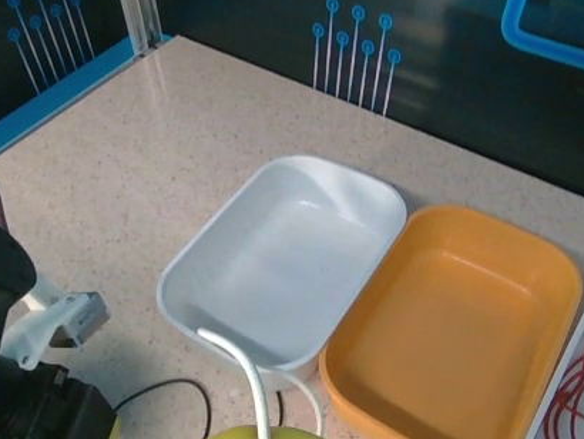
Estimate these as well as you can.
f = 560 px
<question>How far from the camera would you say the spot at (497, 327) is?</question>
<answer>Around 0.533 m.</answer>
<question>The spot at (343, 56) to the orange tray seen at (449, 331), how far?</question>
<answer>It's about 0.384 m.</answer>
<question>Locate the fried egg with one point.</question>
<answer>I don't see a fried egg.</answer>
